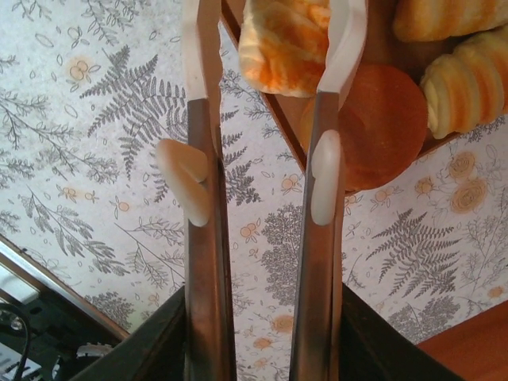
### Counting pixel rows from the top of the image, which of the pale flaky pastry @ (282, 44) or the round bun @ (373, 119) has the higher row index?
the round bun

### If this image were shown on a transparent display and viewed from its front, is the round bun @ (373, 119) to the right or left of the pale flaky pastry @ (282, 44)?
right

### Rotate the picture 270 degrees clockwise. Does the pale flaky pastry @ (282, 44) end up below or above the round bun @ (373, 119)?
below

